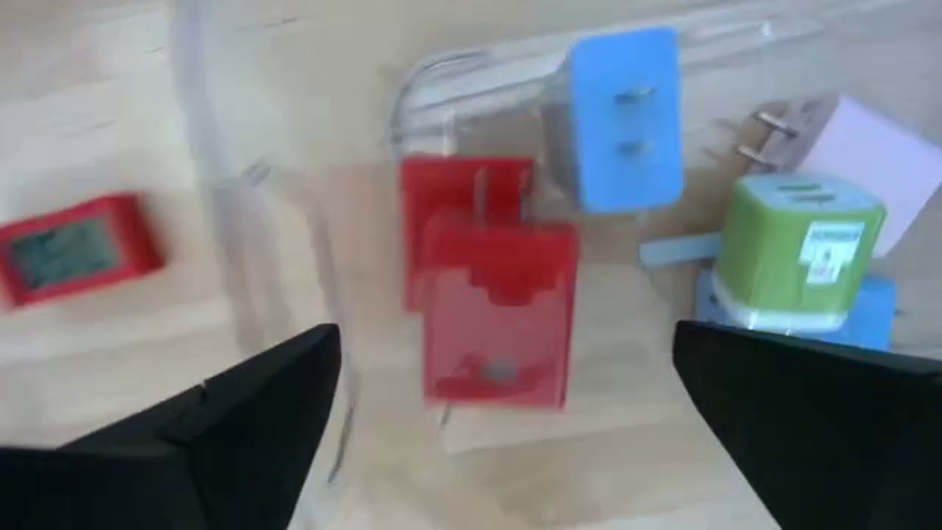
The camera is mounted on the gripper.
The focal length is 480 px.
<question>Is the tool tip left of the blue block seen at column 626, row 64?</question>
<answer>yep</answer>
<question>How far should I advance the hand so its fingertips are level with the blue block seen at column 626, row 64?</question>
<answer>about 0.037 metres</answer>
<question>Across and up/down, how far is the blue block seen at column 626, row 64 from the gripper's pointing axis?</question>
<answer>right 0.030 metres, up 0.060 metres</answer>
